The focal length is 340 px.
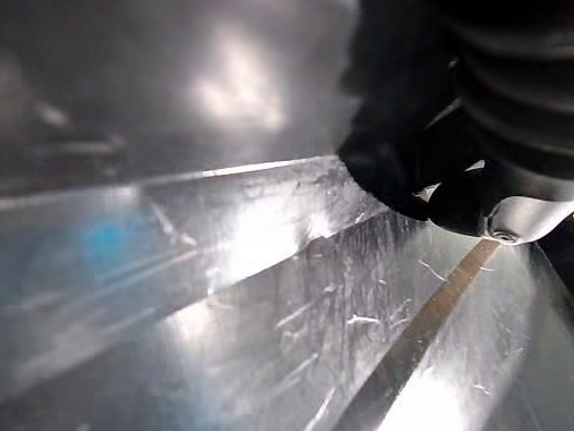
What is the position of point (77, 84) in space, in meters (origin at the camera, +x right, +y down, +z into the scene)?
(-0.056, -0.036, 0.101)

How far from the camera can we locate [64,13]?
0.089m

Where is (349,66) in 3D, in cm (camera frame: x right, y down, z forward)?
(2.1, -5.0, 11.6)

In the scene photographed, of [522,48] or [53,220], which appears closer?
[522,48]

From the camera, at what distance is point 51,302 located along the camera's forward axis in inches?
4.02

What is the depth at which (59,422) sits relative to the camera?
9.0 cm

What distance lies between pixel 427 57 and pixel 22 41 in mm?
109

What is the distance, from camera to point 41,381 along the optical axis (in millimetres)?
92

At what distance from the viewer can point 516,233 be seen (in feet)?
0.312

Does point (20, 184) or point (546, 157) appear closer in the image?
point (546, 157)

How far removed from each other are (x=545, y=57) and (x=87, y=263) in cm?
12.9

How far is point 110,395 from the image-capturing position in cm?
9.8

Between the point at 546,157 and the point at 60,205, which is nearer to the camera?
the point at 546,157

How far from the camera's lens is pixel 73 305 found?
105 mm

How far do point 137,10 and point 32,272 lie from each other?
0.249 ft

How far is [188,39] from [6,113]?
0.171ft

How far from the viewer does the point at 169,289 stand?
0.118 meters

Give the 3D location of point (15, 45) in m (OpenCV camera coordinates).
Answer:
(-0.065, -0.041, 0.090)

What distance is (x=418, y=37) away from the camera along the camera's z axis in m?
0.095

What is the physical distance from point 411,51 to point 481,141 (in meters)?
0.036

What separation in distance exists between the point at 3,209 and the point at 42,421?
0.192 feet
